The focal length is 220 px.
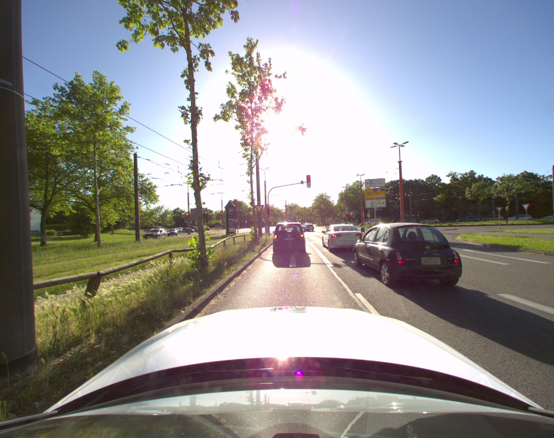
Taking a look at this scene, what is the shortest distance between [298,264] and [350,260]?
2.18 meters

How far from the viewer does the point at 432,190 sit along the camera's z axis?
200ft

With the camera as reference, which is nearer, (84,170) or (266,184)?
(84,170)

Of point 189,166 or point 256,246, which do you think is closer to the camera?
point 189,166

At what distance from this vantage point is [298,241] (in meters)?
11.1

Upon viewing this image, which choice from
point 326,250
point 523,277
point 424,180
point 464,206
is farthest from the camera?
point 424,180

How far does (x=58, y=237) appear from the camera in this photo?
3849 cm

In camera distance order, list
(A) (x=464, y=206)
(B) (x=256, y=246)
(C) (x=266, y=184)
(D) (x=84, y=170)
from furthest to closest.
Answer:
1. (A) (x=464, y=206)
2. (C) (x=266, y=184)
3. (D) (x=84, y=170)
4. (B) (x=256, y=246)

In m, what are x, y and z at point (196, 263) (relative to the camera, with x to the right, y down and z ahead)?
(-2.41, 1.31, 6.77)

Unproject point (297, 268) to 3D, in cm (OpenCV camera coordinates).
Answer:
(72, 167, 747)

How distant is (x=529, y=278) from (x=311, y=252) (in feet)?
25.5

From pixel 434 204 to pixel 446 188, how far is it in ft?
27.2

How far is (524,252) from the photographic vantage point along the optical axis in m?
9.40

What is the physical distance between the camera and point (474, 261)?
785cm

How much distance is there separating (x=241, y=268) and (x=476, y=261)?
8513mm

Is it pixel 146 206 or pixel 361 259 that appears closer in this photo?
pixel 361 259

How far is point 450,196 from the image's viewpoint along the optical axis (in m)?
62.4

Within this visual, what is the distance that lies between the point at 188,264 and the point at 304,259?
463 cm

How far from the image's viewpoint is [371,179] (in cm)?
2484

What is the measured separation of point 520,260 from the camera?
7600 mm

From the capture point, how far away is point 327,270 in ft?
22.7

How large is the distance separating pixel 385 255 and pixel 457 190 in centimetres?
7625

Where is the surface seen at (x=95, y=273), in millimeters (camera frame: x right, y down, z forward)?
(-3079, 917, 3880)
